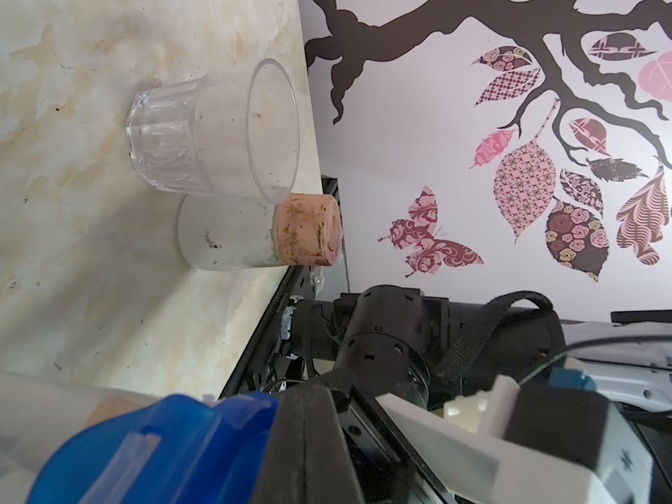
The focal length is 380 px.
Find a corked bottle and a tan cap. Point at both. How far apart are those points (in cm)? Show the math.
Corked bottle: pixel (235, 233), depth ≈ 27.6 cm
Tan cap: pixel (308, 216), depth ≈ 26.5 cm
Difference in the image plane ≈ 5.3 cm
Depth difference = 27.6 − 26.5 = 1.1 cm
Total distance = √(difference in the image plane² + depth difference²) = √(5.3² + 1.1²) = 5.4 cm
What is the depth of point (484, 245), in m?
0.715
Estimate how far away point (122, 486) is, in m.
0.078
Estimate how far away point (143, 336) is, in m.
0.260
